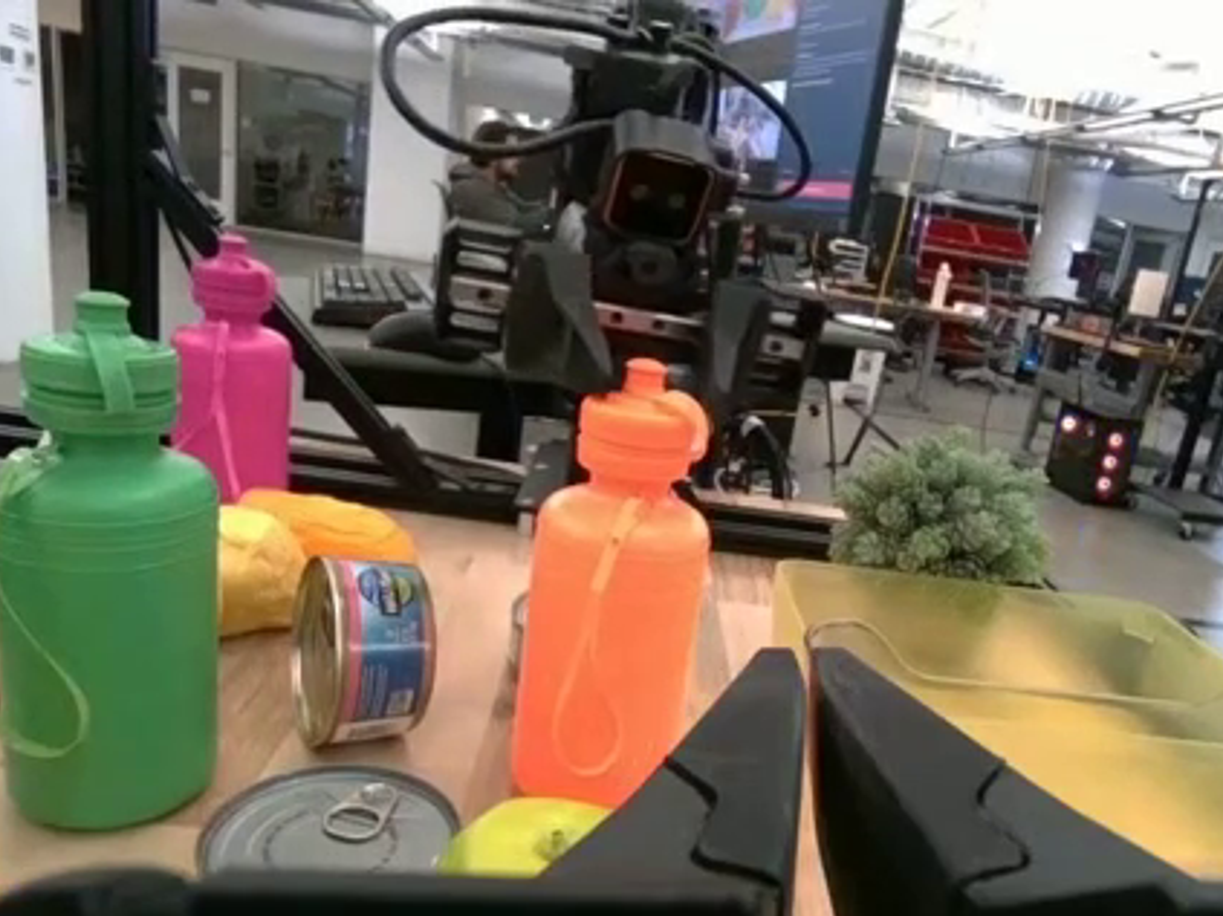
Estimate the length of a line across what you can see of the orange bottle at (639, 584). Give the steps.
Physical size ≈ 6.6 cm
Edges: (530, 572), (703, 591)
Apparent size = √((703 − 530)² + (591 − 572)²) = 174 px
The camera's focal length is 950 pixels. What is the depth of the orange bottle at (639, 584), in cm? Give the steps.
Distance from the camera = focal length × physical size / apparent size = 950 × 6.6 / 174 = 36.0 cm
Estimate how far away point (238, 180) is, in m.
4.794
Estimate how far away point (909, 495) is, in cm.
59.0
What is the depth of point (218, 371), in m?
0.581
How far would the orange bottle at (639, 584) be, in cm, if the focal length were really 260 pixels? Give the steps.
Distance from the camera = focal length × physical size / apparent size = 260 × 6.6 / 174 = 9.9 cm
